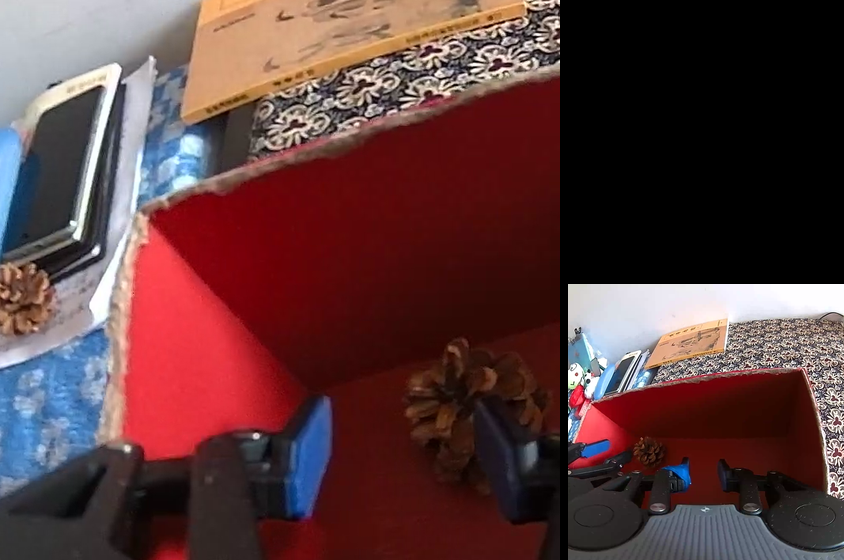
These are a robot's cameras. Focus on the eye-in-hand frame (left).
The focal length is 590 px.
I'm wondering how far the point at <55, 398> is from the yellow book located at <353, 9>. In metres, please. 0.33 m
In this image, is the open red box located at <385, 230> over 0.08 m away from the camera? yes
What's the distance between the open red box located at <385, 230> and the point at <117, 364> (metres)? 0.08 m
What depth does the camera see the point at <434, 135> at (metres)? 0.14 m
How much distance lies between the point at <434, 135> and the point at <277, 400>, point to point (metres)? 0.10 m
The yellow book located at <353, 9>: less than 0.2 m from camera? no
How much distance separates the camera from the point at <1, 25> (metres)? 0.51 m
